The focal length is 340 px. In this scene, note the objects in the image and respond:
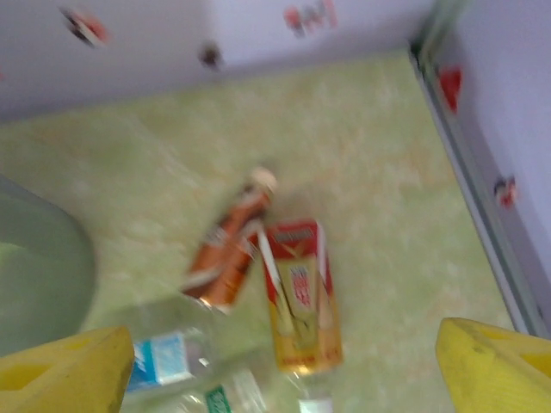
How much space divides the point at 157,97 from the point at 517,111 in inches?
17.67

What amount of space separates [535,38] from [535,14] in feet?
0.073

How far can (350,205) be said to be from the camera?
0.406 meters

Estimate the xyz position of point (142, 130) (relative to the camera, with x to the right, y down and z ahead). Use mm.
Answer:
(-179, -101, 441)

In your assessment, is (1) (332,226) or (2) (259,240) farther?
(1) (332,226)

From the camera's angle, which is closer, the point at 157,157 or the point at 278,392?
the point at 278,392

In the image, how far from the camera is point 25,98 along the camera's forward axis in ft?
1.460

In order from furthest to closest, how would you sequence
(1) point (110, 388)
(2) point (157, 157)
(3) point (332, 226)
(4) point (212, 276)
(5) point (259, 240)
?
(2) point (157, 157) → (3) point (332, 226) → (5) point (259, 240) → (4) point (212, 276) → (1) point (110, 388)

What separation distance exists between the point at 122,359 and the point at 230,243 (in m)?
0.247

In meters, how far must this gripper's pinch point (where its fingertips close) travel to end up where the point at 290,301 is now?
0.224

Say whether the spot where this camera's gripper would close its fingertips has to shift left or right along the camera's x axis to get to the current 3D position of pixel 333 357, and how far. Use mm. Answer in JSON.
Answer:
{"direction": "right", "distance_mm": 49}

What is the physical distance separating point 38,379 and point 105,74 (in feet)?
1.524

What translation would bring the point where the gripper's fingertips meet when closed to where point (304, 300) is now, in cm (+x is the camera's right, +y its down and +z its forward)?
(2.3, 5.0, 21.7)

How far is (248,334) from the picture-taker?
14.26 inches

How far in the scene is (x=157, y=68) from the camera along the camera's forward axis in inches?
17.59

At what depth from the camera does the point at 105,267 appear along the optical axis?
0.387 meters

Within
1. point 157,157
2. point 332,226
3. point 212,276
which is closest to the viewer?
point 212,276

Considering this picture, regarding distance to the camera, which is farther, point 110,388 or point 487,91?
point 487,91

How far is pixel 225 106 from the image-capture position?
0.450 m

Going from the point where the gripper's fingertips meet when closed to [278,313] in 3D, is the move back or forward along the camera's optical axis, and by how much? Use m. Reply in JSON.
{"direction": "forward", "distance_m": 0.220}

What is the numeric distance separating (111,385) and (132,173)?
0.378m

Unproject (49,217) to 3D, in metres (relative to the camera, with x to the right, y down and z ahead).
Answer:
(-0.254, 0.011, 0.369)

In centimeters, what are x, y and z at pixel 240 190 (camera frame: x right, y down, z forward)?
(-4.6, -2.0, 41.3)

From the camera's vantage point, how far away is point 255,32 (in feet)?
1.404

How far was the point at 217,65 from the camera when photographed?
1.527 feet

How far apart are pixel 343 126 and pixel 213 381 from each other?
1.111 feet

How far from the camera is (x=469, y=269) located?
1.246 ft
